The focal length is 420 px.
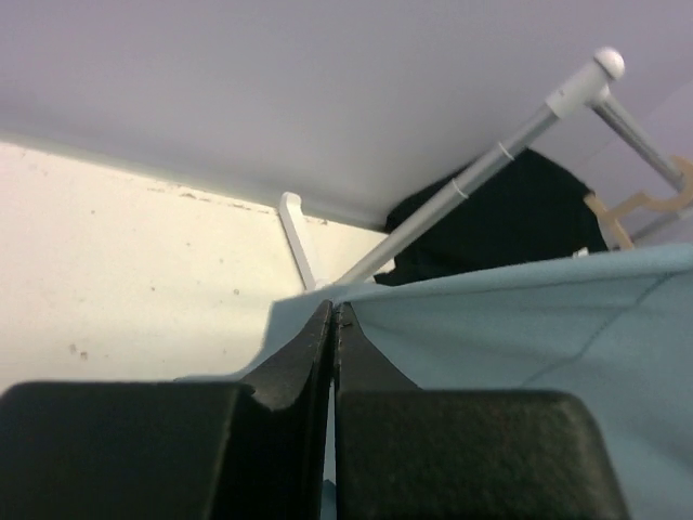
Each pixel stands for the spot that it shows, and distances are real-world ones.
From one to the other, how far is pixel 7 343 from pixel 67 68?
290 mm

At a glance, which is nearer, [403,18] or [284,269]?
[403,18]

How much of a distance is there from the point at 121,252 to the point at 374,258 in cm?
28.4

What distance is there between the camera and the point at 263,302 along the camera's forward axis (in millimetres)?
537

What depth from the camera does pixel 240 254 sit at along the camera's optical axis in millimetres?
560

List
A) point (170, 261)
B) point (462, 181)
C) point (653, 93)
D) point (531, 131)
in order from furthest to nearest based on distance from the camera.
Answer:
point (653, 93) → point (170, 261) → point (462, 181) → point (531, 131)

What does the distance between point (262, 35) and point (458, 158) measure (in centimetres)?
41.5

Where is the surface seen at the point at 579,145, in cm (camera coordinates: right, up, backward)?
(45.7, 23.7, -84.5)

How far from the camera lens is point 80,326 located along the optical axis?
0.39m

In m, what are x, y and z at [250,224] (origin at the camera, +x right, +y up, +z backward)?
(-0.147, 0.055, -0.604)

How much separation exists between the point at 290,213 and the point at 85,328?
1.064ft

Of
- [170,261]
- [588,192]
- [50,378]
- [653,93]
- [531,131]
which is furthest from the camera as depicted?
[653,93]

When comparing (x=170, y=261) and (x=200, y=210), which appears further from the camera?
(x=200, y=210)

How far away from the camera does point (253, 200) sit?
25.18 inches

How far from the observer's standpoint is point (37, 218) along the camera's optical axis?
1.378ft

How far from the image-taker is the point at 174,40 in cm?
45.2

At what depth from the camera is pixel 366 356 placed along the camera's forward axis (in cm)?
9.5

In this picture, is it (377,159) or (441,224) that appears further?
(441,224)

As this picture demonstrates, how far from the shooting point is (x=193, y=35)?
453 mm

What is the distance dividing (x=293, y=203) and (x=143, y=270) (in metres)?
0.26

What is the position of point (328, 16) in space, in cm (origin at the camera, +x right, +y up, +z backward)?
(-2.8, 28.3, -48.2)

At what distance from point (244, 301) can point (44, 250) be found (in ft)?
0.69

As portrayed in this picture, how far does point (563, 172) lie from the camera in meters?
0.69
